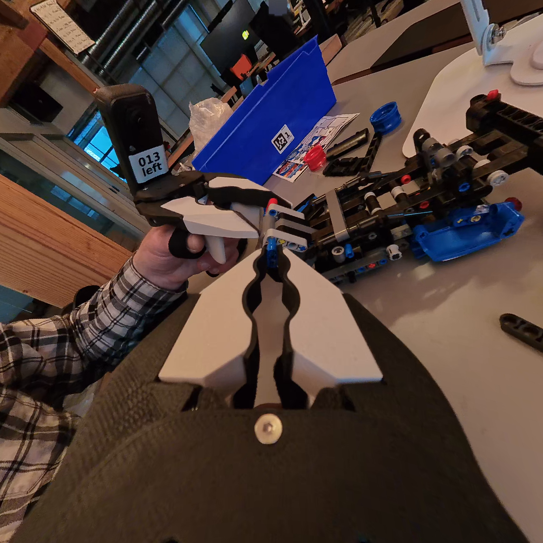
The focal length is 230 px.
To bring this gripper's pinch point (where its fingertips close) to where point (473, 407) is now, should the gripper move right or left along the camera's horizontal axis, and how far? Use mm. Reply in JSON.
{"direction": "right", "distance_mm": 96}

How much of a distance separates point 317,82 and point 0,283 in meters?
0.833

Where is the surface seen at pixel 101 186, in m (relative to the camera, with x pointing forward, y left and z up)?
(4.308, 3.211, 1.612)

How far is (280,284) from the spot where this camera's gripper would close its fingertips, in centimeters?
10.4

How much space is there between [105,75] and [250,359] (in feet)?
21.774

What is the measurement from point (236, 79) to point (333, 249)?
4748 mm

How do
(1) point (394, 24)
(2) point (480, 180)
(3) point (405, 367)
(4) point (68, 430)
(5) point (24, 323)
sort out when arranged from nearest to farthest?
(3) point (405, 367), (2) point (480, 180), (4) point (68, 430), (5) point (24, 323), (1) point (394, 24)

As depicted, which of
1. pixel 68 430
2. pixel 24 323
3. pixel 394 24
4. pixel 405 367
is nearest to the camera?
pixel 405 367

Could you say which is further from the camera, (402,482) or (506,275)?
(506,275)

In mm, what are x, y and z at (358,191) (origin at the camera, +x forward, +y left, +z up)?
(166, -63, 58)

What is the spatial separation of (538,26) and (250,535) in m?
0.396

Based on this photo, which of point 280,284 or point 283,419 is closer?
point 283,419

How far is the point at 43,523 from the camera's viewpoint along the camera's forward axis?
0.040 meters

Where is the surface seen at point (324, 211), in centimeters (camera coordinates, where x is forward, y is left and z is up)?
(17.8, -4.1, 4.7)

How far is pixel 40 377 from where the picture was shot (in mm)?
267

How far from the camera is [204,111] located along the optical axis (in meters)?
0.813

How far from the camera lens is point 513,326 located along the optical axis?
0.358 feet

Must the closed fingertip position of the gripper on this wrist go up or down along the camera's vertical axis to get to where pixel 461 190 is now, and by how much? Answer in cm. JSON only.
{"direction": "up", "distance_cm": 2.8}

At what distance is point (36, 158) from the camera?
3.472 meters

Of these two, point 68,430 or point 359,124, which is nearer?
point 68,430

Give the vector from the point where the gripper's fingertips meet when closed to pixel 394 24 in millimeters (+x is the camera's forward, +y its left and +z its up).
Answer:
(313, -252, 490)

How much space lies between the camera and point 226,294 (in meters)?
0.094

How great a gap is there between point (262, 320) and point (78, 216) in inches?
191.58

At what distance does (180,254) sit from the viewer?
0.717 ft

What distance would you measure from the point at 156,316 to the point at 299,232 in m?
0.265

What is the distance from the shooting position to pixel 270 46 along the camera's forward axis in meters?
2.165

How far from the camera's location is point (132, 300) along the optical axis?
284mm
